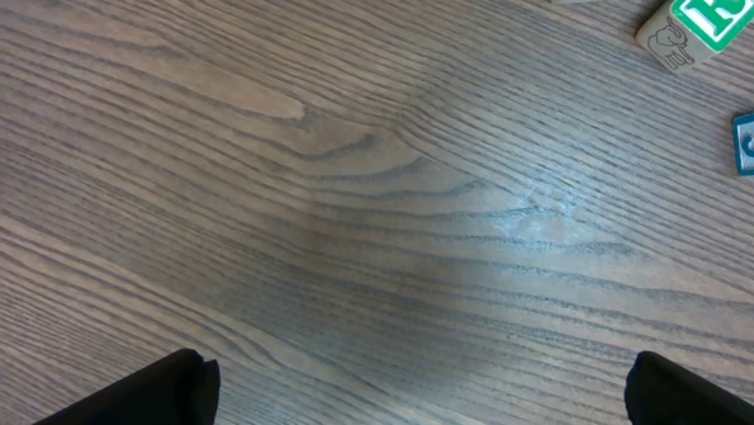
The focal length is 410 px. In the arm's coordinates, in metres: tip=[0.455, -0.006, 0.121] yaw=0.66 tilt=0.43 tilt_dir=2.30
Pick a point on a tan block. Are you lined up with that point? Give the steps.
Tan block: pixel (665, 38)
Spot straight below the gripper: (413, 286)
Offset right in the image ~ 0.119 m
Offset up in the image ~ 0.122 m
Image right, in the arm's axes = (cos(yaw), sin(yaw)) = (cos(0.66), sin(0.66)) = (0.790, 0.613)
Image up, in the arm's axes = (-sin(yaw), cos(yaw)) = (-0.613, 0.790)
Move = offset right * image right + offset up * image up = 0.119 * (0.790, 0.613) + 0.122 * (-0.613, 0.790) = (0.019, 0.169) m
Goal = tip + move = (0.455, -0.006) + (0.019, 0.169) = (0.474, 0.163) m
Length of the move = sqrt(0.019**2 + 0.169**2) = 0.170 m
Lined up (within 0.02 m)? 0.170 >= 0.02, so no
